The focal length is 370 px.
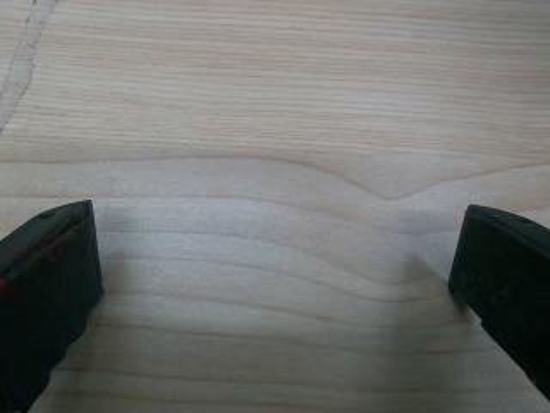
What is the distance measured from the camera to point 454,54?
0.155 meters

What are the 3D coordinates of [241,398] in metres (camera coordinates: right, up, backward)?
(-0.010, -0.053, -0.103)

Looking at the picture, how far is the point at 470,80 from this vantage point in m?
0.151

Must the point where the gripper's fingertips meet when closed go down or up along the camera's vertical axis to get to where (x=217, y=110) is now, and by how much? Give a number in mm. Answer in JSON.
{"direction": "up", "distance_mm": 42}

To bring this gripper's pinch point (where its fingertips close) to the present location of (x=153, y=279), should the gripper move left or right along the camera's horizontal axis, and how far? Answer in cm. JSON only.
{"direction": "left", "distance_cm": 3.5}

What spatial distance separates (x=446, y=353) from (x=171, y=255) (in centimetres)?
8.7

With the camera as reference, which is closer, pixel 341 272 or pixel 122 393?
pixel 122 393

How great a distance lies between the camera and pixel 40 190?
11.4 cm

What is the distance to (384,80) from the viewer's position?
147mm

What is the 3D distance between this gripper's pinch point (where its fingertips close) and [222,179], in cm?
2.6

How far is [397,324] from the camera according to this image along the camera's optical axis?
0.117 metres

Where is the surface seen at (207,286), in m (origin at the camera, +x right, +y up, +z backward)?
(-0.021, -0.025, -0.113)

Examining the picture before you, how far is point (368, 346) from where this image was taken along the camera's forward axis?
0.114 metres

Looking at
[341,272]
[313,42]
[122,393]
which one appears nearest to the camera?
[122,393]

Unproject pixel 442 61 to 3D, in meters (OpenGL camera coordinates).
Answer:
(0.066, 0.057, -0.153)

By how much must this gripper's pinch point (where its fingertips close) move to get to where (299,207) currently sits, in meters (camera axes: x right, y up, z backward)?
(0.009, 0.007, -0.011)

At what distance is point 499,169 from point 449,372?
0.072 m

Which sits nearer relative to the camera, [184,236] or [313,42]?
[184,236]

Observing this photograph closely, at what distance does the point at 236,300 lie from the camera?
0.371 ft

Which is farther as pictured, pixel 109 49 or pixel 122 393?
pixel 109 49

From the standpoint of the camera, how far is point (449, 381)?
11.1 cm

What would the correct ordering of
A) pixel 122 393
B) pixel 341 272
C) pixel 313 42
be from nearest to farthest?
pixel 122 393 < pixel 341 272 < pixel 313 42

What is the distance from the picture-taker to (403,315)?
0.118 m

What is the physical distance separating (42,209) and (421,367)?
0.124 meters

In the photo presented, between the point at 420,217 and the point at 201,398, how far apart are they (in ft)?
0.286

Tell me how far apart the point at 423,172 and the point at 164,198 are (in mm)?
90

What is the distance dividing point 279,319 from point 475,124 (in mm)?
99
